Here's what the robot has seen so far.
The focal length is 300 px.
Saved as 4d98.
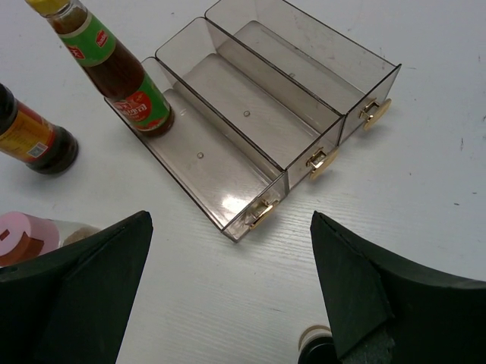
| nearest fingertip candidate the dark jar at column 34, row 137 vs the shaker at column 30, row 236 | the shaker |
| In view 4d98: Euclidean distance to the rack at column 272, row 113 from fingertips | 24.5 cm |
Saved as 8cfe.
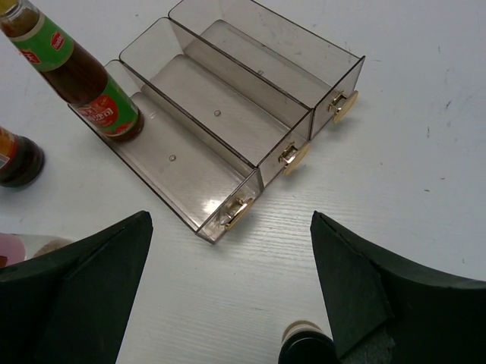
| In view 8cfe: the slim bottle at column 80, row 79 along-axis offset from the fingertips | 16.7 cm |
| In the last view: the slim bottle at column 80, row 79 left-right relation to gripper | left |
